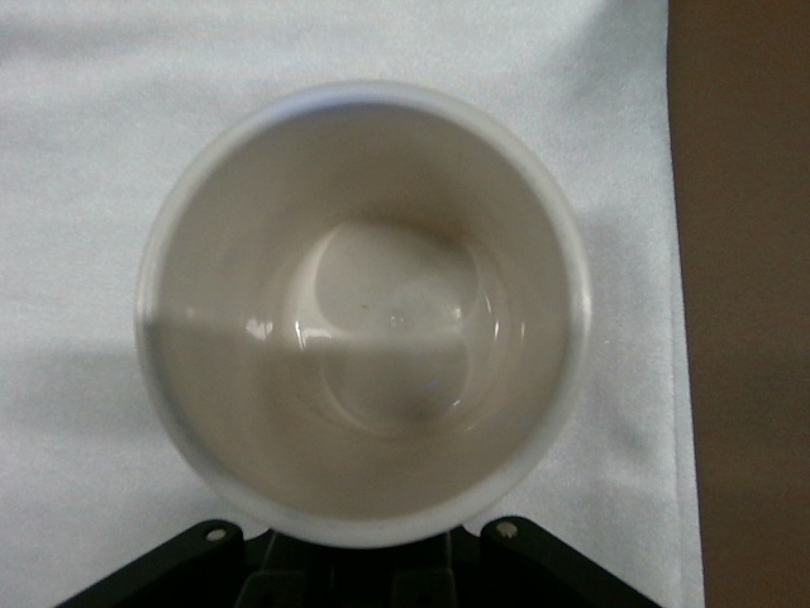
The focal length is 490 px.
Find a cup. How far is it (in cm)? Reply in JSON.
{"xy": [363, 307], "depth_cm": 17.3}
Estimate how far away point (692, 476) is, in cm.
17.6
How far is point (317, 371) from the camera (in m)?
0.174
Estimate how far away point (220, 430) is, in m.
0.102
